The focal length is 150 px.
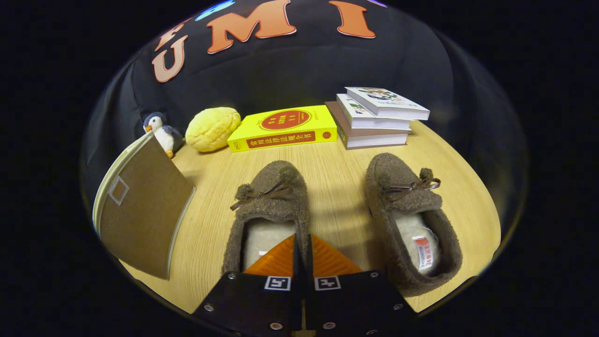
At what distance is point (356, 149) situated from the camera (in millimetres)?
319

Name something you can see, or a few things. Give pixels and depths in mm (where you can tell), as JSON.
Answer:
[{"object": "wooden table", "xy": [337, 168], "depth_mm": 280}, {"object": "toy penguin", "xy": [161, 130]}, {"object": "thick yellow book", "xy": [283, 127], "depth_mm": 355}, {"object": "brown storage box", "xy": [140, 210]}, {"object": "yellow bun-shaped plush", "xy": [212, 128], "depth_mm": 323}]

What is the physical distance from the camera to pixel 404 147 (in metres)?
0.304

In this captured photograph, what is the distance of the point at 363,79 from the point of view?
46.6 cm

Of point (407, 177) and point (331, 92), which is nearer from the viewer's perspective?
point (407, 177)

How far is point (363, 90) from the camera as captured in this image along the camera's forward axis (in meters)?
0.389

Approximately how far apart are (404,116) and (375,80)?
345mm

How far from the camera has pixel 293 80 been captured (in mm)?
476

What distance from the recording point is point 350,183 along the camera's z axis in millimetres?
248

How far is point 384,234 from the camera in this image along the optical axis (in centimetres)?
12.2

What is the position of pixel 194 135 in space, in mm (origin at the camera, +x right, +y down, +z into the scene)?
(-282, -116, 312)

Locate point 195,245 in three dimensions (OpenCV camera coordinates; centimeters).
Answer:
(-17.5, 13.0, 17.6)

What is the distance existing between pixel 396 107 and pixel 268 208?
333 mm

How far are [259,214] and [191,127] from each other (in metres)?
0.349

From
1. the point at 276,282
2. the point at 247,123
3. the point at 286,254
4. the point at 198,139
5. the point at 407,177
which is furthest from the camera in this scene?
the point at 247,123

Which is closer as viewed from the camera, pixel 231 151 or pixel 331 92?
pixel 231 151

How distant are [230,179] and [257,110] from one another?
0.423 metres

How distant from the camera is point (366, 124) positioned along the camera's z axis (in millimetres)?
303
